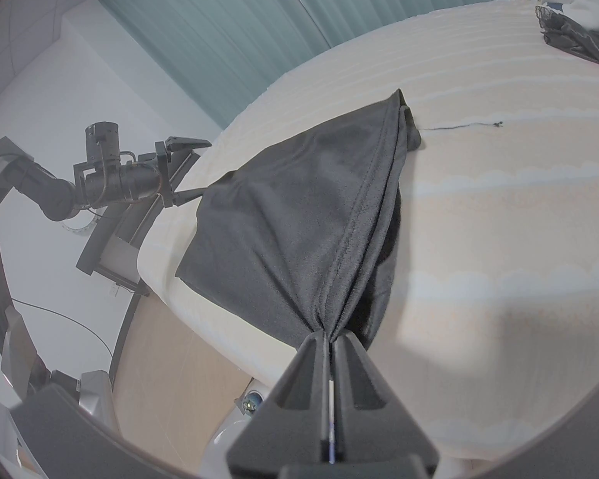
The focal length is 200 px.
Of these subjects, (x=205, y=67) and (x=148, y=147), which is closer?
(x=205, y=67)

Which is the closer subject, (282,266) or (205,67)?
(282,266)

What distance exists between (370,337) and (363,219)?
0.228ft

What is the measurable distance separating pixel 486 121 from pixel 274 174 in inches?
8.76

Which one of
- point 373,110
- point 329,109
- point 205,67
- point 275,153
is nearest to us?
point 373,110

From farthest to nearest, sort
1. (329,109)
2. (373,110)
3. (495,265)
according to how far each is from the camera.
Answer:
(329,109) → (373,110) → (495,265)

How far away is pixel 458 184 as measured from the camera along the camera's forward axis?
0.360 ft

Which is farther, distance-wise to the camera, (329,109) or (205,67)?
(205,67)

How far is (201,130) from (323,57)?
1.835 m

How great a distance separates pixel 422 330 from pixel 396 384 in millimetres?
32

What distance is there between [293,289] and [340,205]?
0.223 ft

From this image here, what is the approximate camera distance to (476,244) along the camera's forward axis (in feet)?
0.283

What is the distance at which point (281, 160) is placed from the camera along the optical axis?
232 mm

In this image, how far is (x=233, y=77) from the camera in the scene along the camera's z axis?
1533 millimetres

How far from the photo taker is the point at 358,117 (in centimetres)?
17.9

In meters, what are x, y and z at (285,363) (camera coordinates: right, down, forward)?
(-0.011, 0.086, 0.128)

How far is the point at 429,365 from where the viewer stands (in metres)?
0.075

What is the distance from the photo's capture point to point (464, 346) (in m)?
0.069

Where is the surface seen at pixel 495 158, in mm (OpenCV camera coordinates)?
(142, -59, 97)

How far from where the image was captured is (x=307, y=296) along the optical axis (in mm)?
122

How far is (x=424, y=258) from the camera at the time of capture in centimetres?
10.3

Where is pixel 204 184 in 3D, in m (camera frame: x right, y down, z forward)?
(-0.256, -0.143, 0.502)

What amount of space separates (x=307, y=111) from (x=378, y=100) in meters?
0.175
